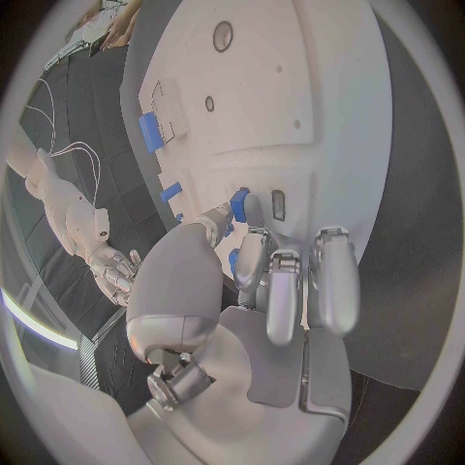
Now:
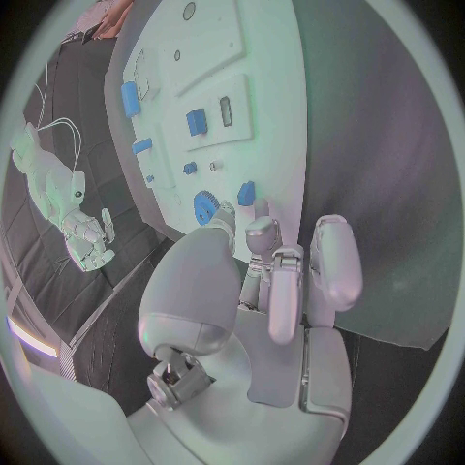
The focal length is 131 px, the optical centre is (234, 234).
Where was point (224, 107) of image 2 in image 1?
[277, 197]
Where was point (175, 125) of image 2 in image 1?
[210, 181]
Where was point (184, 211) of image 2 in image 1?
[216, 251]
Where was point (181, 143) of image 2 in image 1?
[218, 202]
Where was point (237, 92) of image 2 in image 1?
[297, 188]
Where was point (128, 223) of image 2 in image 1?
[152, 228]
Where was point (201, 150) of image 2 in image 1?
hidden
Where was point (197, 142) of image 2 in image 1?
hidden
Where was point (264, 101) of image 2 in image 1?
[327, 207]
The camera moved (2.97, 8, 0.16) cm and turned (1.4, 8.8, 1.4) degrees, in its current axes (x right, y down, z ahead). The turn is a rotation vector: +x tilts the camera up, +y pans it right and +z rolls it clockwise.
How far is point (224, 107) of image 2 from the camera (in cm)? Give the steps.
In image 1: (277, 197)
Lens distortion: too large to triangulate
Depth ≈ 10.9 cm
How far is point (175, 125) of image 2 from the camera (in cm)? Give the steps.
In image 1: (210, 181)
Lens distortion: too large to triangulate
Depth ≈ 16.1 cm
